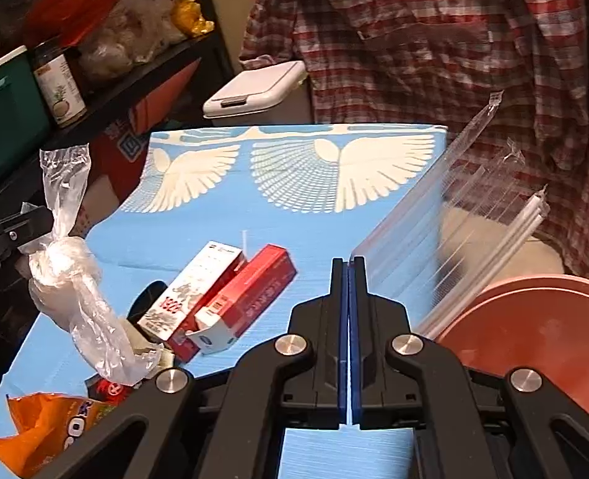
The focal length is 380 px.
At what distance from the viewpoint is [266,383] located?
0.240ft

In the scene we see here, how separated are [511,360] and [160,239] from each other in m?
0.469

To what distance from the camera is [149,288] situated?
390 millimetres

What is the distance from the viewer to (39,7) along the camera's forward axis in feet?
1.573

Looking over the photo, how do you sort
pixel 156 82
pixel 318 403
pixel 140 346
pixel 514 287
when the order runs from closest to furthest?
pixel 318 403, pixel 140 346, pixel 514 287, pixel 156 82

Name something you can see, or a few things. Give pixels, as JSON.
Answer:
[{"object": "flat clear ribbed plastic sleeve", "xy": [446, 219]}]

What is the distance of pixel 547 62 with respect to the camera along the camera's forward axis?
0.398m

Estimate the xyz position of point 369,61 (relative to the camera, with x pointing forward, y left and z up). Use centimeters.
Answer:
(79.0, -16.6, 40.4)

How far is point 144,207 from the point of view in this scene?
55.9 cm

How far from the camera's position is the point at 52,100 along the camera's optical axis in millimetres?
519

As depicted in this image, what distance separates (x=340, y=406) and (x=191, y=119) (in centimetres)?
100.2

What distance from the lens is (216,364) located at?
0.319 metres

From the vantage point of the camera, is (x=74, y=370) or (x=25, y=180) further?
(x=25, y=180)

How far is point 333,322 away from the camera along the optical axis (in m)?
0.095

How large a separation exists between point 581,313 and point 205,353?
0.377 meters

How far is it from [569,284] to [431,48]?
51.9 centimetres

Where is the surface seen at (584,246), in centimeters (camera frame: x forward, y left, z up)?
(49.1, -46.8, -3.1)

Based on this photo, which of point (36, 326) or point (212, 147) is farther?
point (212, 147)
